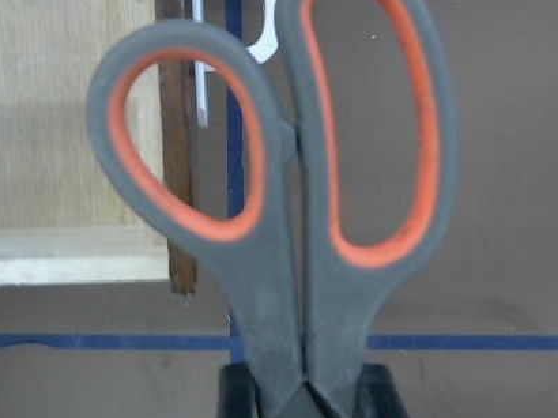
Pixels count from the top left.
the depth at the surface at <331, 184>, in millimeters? 140
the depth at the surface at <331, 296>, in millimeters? 143
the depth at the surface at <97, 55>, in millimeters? 259
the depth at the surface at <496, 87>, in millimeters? 386
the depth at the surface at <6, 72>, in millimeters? 257
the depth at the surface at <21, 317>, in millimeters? 411
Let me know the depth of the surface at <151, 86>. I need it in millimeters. 215
